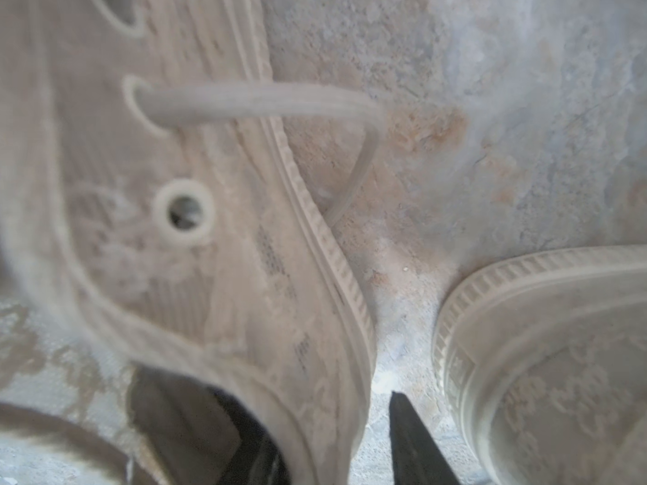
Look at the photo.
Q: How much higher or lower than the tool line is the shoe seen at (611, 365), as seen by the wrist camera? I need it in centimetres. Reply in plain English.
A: 2.1 centimeters up.
